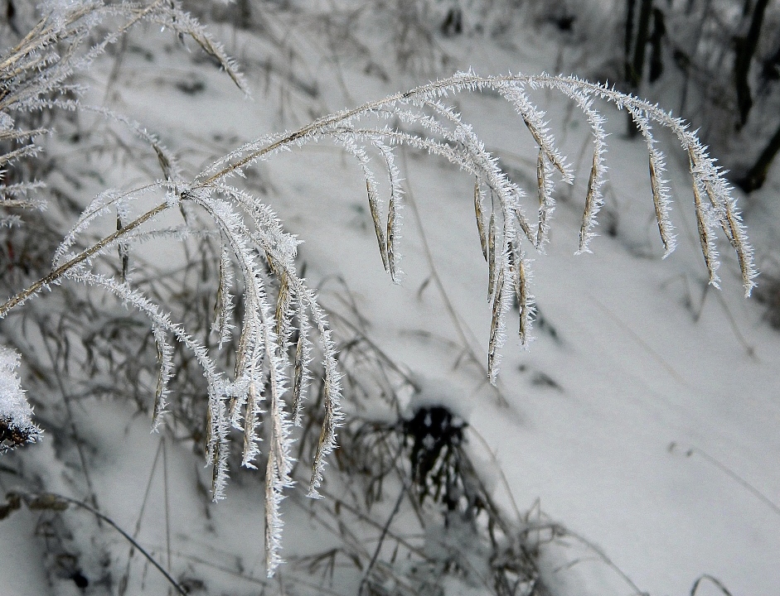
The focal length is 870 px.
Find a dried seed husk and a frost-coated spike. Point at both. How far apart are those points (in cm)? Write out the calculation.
Dried seed husk: at (703, 232), depth ≈ 17.8 cm
Frost-coated spike: at (590, 206), depth ≈ 17.6 cm
Difference across the image ≈ 2.4 cm
Depth difference = 17.8 − 17.6 = 0.2 cm
Straight-line distance = √(difference across the image² + depth difference²) = √(2.4² + 0.2²) = 2.4 cm
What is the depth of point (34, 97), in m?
0.199
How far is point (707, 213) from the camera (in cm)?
17.8
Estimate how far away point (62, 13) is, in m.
0.199
